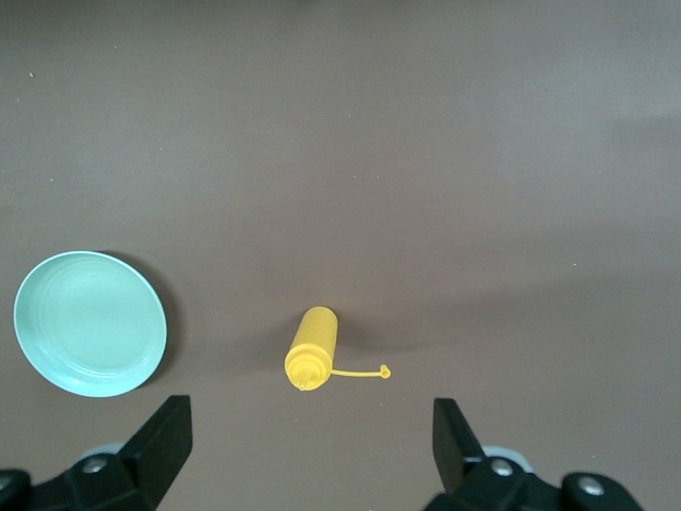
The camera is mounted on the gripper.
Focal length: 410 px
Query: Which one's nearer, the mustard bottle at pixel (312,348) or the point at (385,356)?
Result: the mustard bottle at pixel (312,348)
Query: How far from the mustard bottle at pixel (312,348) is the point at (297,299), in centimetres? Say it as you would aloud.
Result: fourteen centimetres
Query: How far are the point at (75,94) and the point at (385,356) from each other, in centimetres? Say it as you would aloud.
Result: fifty-one centimetres
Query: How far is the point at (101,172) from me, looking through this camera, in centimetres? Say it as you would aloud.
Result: fifty-two centimetres
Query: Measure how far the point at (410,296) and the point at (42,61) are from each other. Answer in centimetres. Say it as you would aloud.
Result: fifty-four centimetres
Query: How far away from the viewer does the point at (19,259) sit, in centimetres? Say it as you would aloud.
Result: fifty-four centimetres
